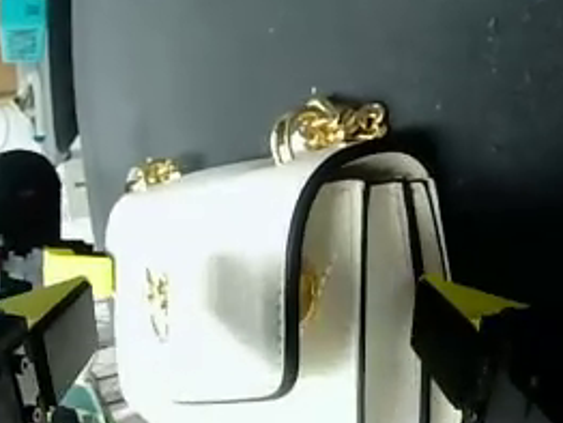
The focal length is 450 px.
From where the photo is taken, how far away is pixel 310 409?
0.368 ft

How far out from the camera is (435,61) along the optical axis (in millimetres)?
113

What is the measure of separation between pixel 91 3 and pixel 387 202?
21.60 inches

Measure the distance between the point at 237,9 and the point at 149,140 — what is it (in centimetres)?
17.6

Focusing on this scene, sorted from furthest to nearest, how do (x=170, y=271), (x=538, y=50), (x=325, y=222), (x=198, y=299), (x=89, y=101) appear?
(x=89, y=101)
(x=170, y=271)
(x=198, y=299)
(x=325, y=222)
(x=538, y=50)

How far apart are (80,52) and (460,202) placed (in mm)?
649

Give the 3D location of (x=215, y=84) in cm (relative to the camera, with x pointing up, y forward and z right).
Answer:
(6.6, 22.8, -3.4)

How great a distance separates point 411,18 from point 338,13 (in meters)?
0.032

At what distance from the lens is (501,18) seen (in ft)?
0.303

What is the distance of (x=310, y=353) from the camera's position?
111 mm

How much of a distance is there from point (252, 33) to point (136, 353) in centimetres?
16.5

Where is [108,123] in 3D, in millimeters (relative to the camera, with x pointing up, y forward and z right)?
(94, 477, -194)

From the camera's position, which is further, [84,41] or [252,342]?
[84,41]

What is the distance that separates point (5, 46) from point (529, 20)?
1.610 meters

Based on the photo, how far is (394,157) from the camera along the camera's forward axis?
114 millimetres

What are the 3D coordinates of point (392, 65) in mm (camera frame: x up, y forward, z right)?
(42, 127, 33)

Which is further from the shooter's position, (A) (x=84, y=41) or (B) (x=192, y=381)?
(A) (x=84, y=41)

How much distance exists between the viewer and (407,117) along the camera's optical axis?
0.126 meters

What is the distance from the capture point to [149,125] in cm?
34.0

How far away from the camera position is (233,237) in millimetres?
124

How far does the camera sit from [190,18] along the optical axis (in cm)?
24.4

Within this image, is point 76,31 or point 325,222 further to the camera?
point 76,31

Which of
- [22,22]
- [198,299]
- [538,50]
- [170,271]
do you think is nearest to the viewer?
[538,50]
